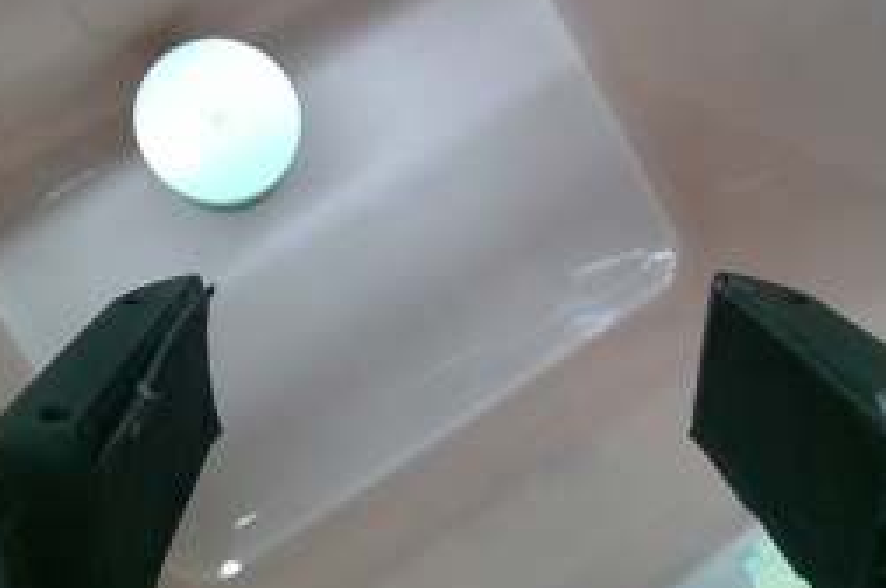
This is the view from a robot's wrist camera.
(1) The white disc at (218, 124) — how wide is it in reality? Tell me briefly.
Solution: That'd be about 0.039m.
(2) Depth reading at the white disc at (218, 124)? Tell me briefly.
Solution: That's 0.181m.
